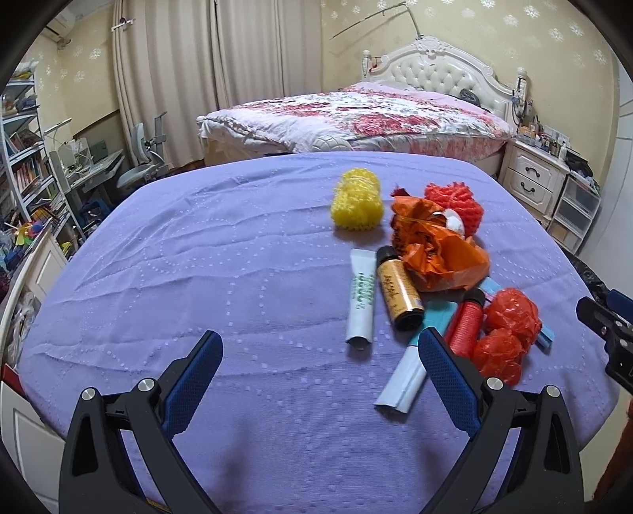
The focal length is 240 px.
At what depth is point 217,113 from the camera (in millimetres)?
1317

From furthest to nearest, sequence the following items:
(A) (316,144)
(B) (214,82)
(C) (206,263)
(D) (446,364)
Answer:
(B) (214,82), (A) (316,144), (C) (206,263), (D) (446,364)

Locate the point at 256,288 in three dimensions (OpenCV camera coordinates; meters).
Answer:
(-0.052, 0.019, 0.195)

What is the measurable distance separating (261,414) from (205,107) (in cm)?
284.0

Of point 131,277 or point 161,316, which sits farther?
point 131,277

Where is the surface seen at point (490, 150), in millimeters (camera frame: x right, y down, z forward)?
(1049, -712, 1090)

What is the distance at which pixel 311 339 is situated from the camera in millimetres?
161

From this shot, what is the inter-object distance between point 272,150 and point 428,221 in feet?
2.073

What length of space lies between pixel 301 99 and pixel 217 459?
1621 millimetres

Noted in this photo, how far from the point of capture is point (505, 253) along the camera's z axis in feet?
0.685

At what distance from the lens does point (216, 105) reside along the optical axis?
2.013 m

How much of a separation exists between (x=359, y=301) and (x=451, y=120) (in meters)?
1.135

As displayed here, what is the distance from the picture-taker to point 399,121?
0.699 m

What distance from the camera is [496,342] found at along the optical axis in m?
0.106

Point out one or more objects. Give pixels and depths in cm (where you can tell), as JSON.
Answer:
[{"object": "yellow foam net", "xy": [358, 205]}, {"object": "purple-covered table", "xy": [205, 253], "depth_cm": 23.2}, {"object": "red bottle", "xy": [466, 324], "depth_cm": 13.7}, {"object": "gold bottle", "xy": [397, 293], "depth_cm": 16.3}, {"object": "crumpled orange bag", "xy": [435, 248], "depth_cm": 16.8}, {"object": "teal-and-white box", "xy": [411, 367], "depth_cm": 13.2}]

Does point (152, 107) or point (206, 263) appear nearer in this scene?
point (206, 263)

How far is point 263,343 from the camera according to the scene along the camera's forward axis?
0.523 ft

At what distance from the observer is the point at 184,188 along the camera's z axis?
14.77 inches
